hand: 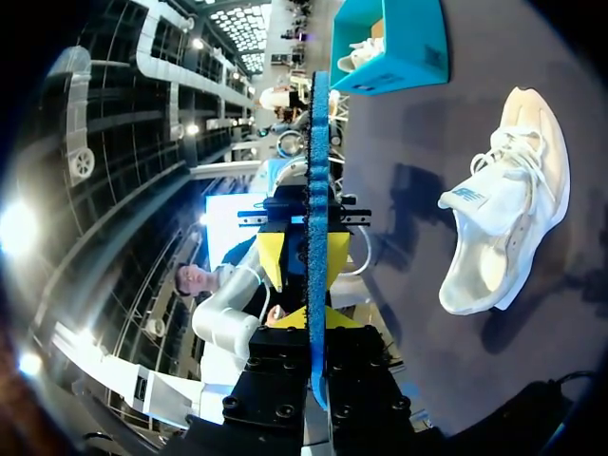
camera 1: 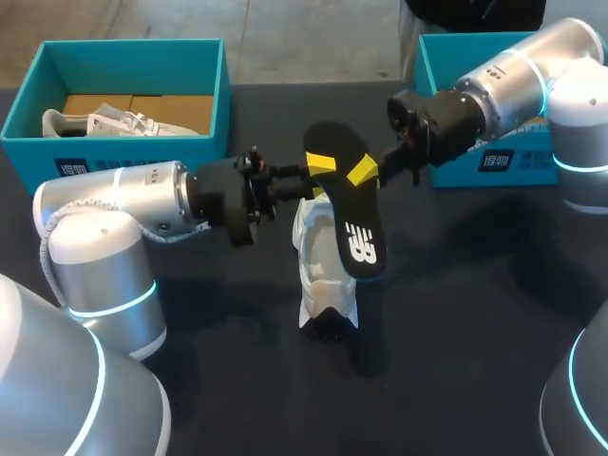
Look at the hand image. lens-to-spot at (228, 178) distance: 673.7 cm
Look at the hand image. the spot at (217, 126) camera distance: 637.2 cm
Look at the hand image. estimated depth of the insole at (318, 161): 6.3 cm
